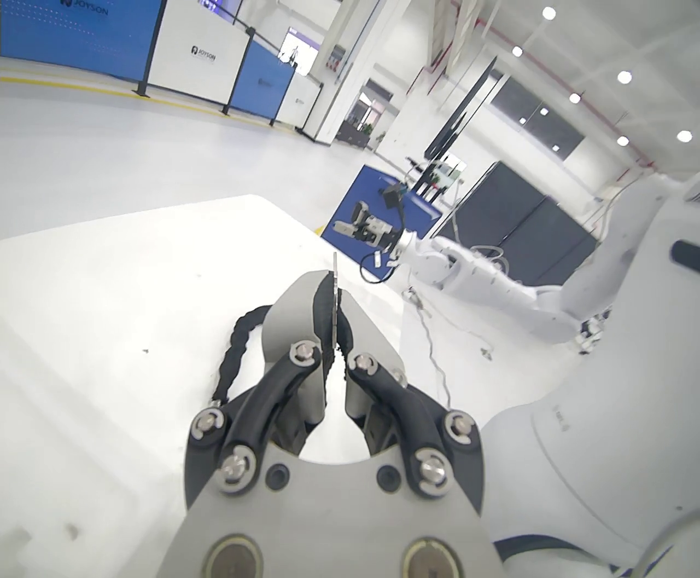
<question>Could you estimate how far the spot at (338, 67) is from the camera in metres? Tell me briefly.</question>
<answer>The depth is 4.53 metres.</answer>
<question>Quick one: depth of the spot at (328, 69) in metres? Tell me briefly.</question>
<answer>It's about 4.60 metres away.</answer>
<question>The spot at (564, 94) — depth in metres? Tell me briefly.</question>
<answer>That's 4.72 metres.</answer>
